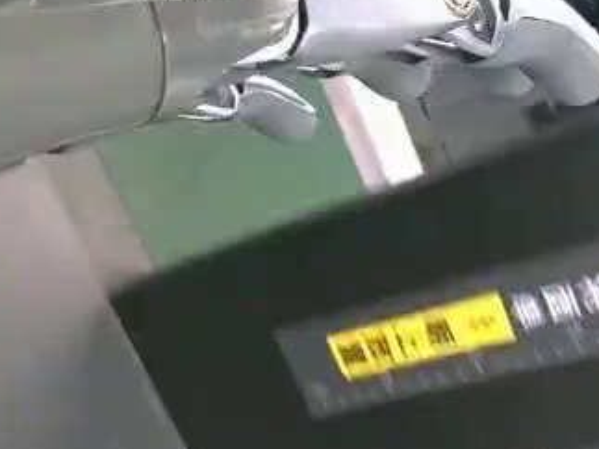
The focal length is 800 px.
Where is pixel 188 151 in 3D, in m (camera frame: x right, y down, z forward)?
(-0.075, -0.050, 0.578)

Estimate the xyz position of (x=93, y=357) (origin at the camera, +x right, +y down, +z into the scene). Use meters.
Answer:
(-0.107, 0.071, 0.435)

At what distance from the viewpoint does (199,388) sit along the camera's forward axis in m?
0.445

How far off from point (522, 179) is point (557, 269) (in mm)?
43

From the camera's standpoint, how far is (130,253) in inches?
19.14

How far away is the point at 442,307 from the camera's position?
362 millimetres

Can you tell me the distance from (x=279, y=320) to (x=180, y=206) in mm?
165

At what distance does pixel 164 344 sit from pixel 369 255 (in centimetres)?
14.1

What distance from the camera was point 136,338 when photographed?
456 millimetres

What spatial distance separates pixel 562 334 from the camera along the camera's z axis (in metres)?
0.339

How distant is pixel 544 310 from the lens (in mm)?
340

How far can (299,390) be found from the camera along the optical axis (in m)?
0.413

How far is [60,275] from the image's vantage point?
43.4 cm

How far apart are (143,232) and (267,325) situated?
128mm

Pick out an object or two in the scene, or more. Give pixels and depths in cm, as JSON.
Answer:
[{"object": "post", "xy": [577, 323], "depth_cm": 33.4}]
